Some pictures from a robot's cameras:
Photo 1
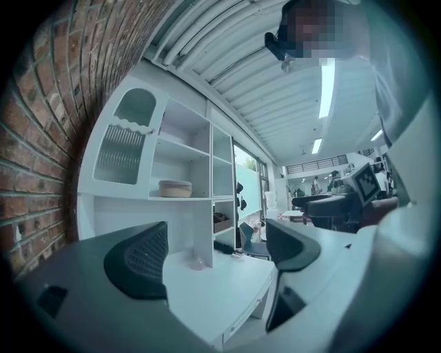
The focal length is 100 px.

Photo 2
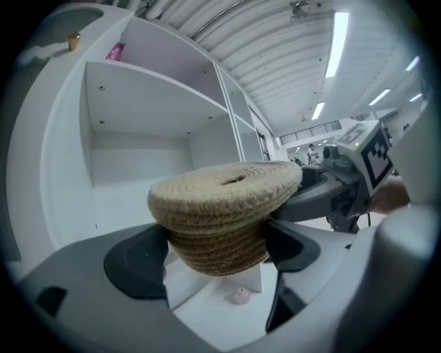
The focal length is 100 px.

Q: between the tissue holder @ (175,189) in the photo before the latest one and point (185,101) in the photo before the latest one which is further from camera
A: Point (185,101) in the photo before the latest one
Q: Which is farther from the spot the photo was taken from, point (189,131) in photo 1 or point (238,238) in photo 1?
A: Point (238,238) in photo 1
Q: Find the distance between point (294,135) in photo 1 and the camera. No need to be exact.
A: 269 centimetres
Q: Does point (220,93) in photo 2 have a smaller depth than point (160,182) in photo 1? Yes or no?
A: Yes
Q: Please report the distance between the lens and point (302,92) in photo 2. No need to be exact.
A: 178 centimetres
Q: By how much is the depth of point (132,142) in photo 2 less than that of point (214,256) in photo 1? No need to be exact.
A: 45 centimetres
